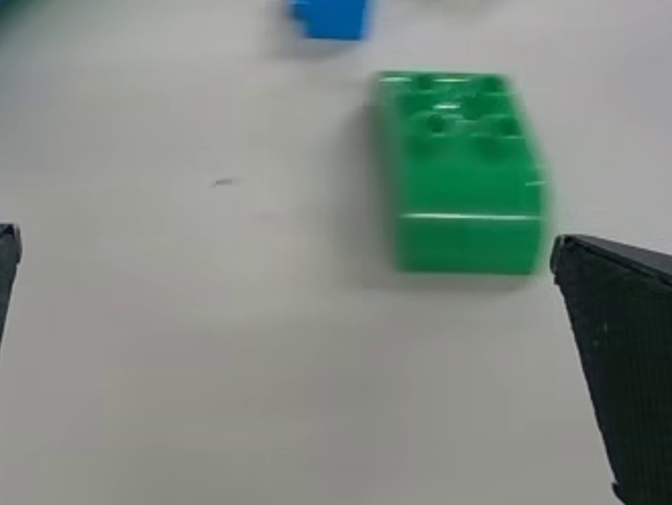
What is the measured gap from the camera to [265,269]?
0.575 ft

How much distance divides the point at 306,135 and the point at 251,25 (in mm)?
54

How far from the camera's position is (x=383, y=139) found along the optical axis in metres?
0.20

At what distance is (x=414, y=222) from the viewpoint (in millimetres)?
172

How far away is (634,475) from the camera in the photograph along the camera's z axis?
8.9 cm

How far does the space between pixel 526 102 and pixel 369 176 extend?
0.06 meters

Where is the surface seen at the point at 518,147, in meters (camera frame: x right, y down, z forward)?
(0.039, -0.023, 0.180)

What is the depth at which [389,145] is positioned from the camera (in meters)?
0.19

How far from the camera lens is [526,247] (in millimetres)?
176

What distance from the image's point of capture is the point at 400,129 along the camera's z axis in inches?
7.25

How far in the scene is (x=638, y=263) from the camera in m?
0.09

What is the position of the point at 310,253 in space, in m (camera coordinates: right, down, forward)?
(-0.006, 0.000, 0.180)

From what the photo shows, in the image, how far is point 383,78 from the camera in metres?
0.20

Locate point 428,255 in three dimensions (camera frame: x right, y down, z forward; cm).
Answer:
(1.9, 0.0, 17.6)

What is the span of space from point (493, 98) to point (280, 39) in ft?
0.25
